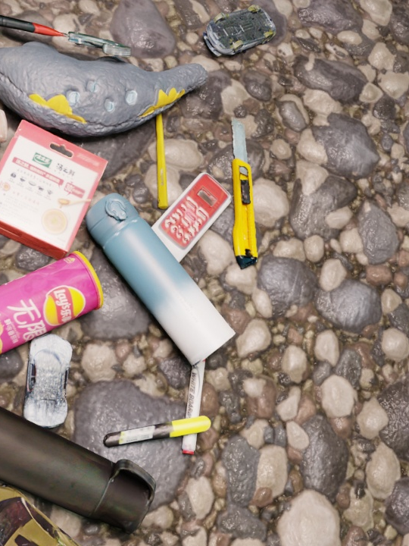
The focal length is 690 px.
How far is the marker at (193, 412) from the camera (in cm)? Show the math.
Edge pixels: (198, 362), (187, 454)
Real span parallel to the image plane: about 11.1 cm
Apparent span = sqrt((198 - 187)^2 + (454 - 362)^2) = 93 px
Distance = focal length * real span / apparent span = 690 * 11.1 / 93 = 82.4 cm
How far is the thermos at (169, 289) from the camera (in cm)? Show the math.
Edge pixels: (96, 202), (215, 351)
Real span parallel to the image plane: about 22.2 cm
Apparent span = sqrt((215 - 96)^2 + (351 - 202)^2) = 191 px
Distance = focal length * real span / apparent span = 690 * 22.2 / 191 = 80.2 cm
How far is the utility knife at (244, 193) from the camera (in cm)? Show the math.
Edge pixels: (236, 119), (246, 268)
Real span parallel to the image plane: about 19.7 cm
Apparent span = sqrt((246 - 236)^2 + (268 - 119)^2) = 149 px
Distance = focal length * real span / apparent span = 690 * 19.7 / 149 = 91.2 cm
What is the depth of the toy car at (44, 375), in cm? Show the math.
Edge pixels: (53, 333), (43, 427)
Real span parallel to the image plane: about 10.4 cm
Apparent span = sqrt((53 - 43)^2 + (427 - 333)^2) = 95 px
Distance = focal length * real span / apparent span = 690 * 10.4 / 95 = 75.5 cm
